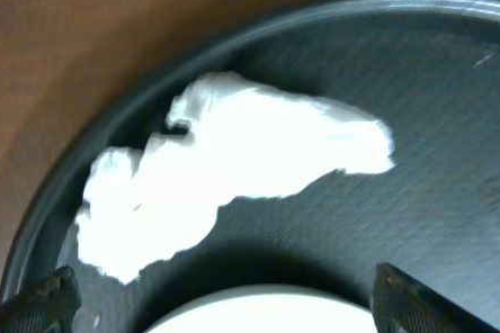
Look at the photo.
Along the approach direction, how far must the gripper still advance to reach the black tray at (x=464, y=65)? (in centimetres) 8.9 cm
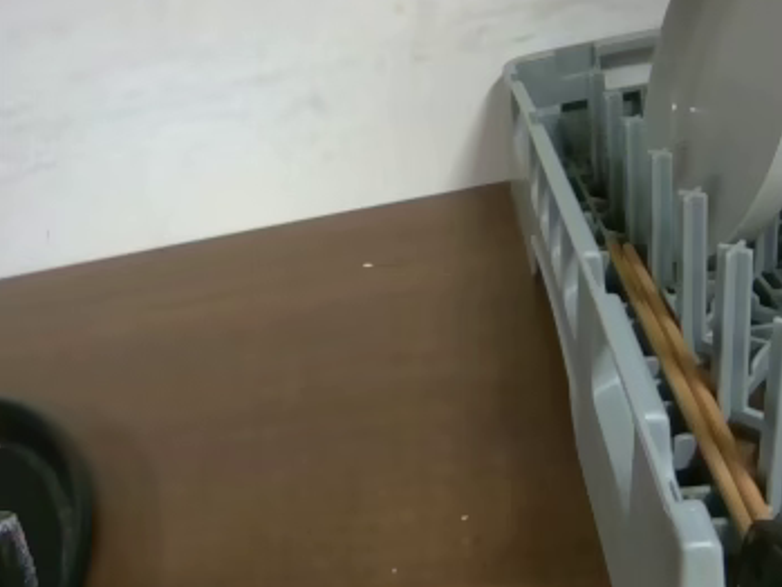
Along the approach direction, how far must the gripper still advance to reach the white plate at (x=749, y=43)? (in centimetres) 32.5 cm
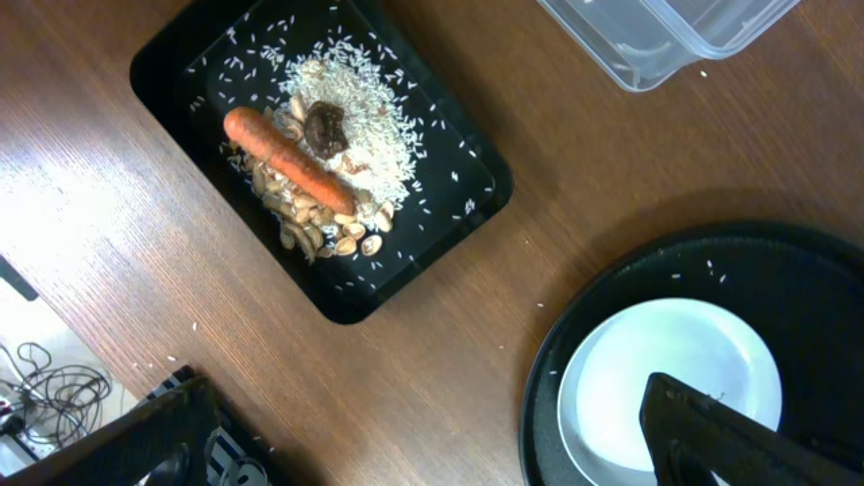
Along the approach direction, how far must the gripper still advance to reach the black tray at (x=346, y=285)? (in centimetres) 25.8 cm
